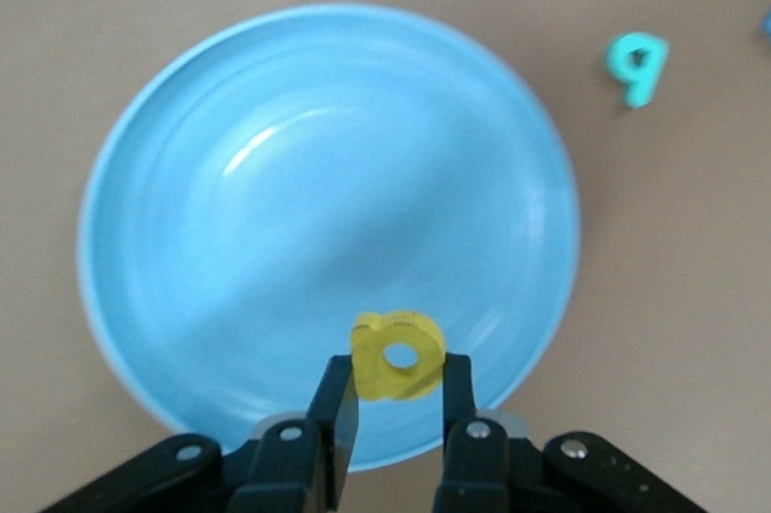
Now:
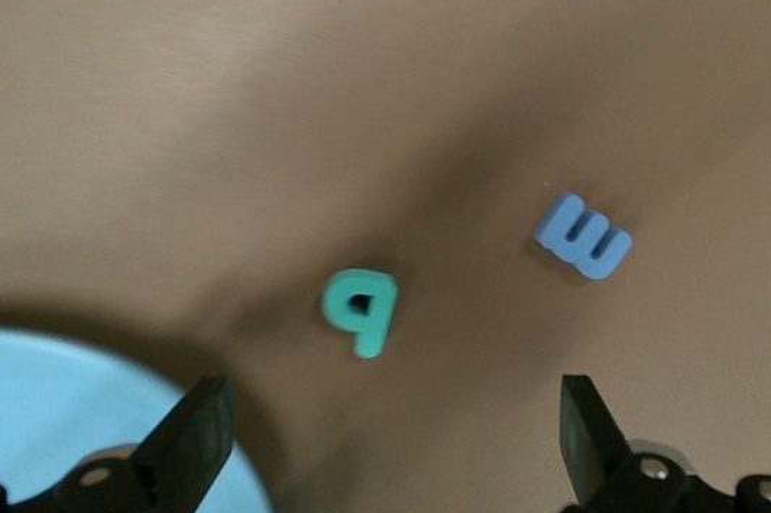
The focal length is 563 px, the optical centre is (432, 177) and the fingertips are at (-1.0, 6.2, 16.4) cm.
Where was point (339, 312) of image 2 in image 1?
[619, 64]
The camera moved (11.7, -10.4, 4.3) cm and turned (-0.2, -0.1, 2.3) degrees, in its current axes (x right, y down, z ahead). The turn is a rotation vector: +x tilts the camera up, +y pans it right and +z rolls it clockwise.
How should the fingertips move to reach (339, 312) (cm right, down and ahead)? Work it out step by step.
In image 1: (619, 64)
Lens distortion: small
Corrected for the turn = (619, 64) rotated by (0.2, 0.1, -2.3) degrees = (615, 54)
Shift in x = 615 − 339 = 276 px
Pixels from centre = 615 − 432 = 183 px
Depth = (focal length × move right − pixels from centre × move ahead) ÷ shift = (563 × 11.7 − 183 × 4.3) ÷ 276 = (6587.1 − 786.9) ÷ 276 = 5800.2 ÷ 276 = 21.0 cm
Right of the camera = (x − centre x) × depth ÷ focal length = (339 − 432) × 21.0 ÷ 563 = -3.5 cm
Down from the camera = (y − centre y) × depth ÷ focal length = (312 − 177) × 21.0 ÷ 563 = 5.0 cm
Offset = (right, down, depth) − fingertips = (-3.5, 5.0, 21.0) − (-1.0, 6.2, 16.4) = (-2.5, -1.2, 4.6) cm
Between the fingers? no
